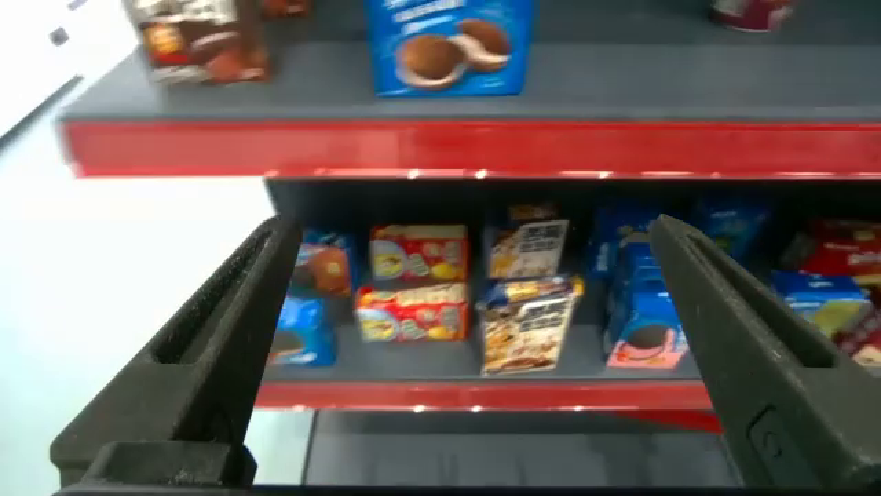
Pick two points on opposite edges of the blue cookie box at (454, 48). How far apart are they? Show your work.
Real span ≈ 10.4 cm
Endpoints: (370, 48), (526, 48)
Span in the image = 526 - 370 = 156 px
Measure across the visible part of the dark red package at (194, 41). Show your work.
Real span ≈ 8.1 cm
Endpoints: (143, 41), (263, 41)
Span in the image = 263 - 143 = 120 px
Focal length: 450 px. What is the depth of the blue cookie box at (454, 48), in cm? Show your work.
Distance = focal length × real span / span in the image = 450 × 10.4 / 156 = 30.0 cm
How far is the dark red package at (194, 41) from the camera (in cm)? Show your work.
Distance = focal length × real span / span in the image = 450 × 8.1 / 120 = 30.4 cm
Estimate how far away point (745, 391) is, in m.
0.09
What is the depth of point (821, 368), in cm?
7.9
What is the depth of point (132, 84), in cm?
33.3
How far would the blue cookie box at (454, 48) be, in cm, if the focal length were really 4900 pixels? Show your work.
Distance = focal length × real span / span in the image = 4900 × 10.4 / 156 = 326.7 cm
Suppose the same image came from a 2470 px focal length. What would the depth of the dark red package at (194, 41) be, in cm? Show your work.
Distance = focal length × real span / span in the image = 2470 × 8.1 / 120 = 166.7 cm
